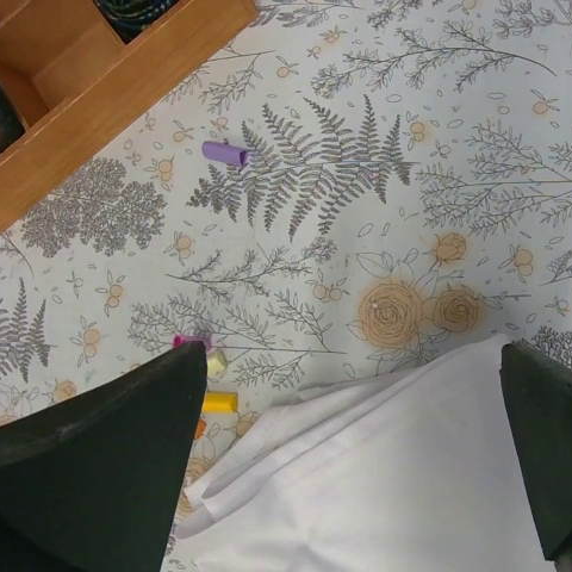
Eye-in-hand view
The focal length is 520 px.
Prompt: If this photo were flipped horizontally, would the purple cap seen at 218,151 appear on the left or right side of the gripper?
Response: Right.

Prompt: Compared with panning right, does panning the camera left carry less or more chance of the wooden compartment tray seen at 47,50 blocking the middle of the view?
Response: More.

